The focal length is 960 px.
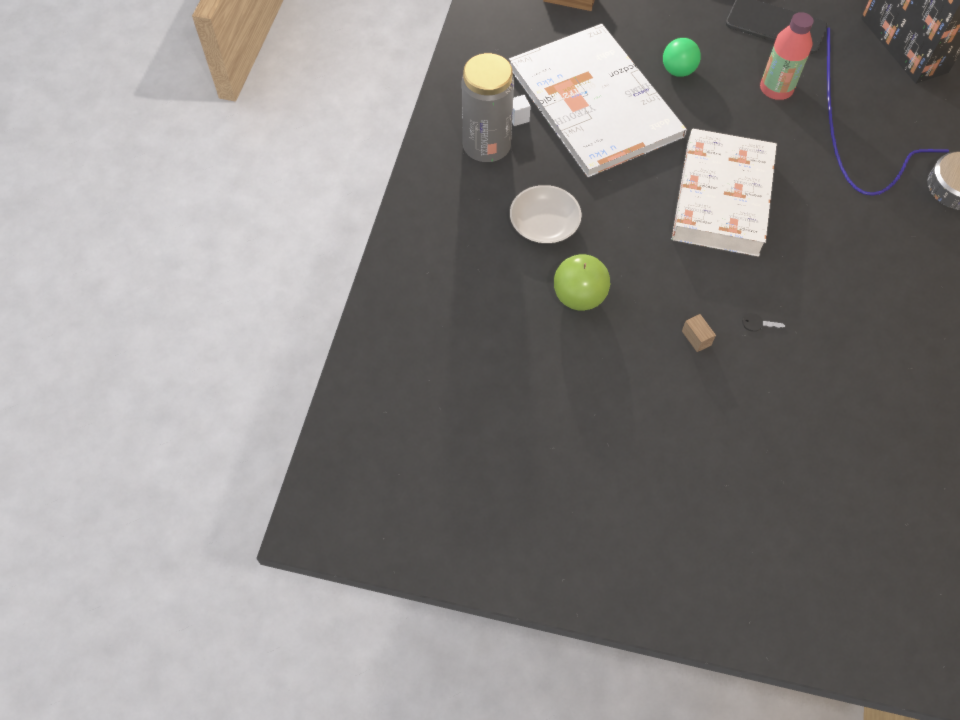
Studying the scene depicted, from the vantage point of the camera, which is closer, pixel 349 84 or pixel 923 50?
pixel 923 50

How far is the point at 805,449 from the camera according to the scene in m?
1.200

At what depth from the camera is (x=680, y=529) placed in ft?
3.774

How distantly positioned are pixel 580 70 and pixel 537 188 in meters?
0.239

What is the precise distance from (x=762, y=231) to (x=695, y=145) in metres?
0.170

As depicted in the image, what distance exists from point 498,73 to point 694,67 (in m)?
0.354

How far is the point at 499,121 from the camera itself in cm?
133.7

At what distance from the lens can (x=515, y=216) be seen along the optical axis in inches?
53.28

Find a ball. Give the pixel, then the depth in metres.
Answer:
[681, 57], 1.452 metres

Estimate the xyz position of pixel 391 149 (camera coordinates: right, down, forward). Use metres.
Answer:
(-0.217, -0.517, 2.359)

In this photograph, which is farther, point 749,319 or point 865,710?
point 865,710

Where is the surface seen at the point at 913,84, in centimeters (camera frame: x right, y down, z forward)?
(67.3, -42.8, 149.2)

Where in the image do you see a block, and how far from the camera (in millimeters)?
[698, 333], 1248 millimeters

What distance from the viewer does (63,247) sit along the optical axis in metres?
2.216

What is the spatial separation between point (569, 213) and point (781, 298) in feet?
1.030

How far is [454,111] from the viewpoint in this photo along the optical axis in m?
1.461

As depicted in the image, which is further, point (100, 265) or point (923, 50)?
point (100, 265)

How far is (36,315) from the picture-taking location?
2.129 m

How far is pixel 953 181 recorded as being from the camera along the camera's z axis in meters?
1.358
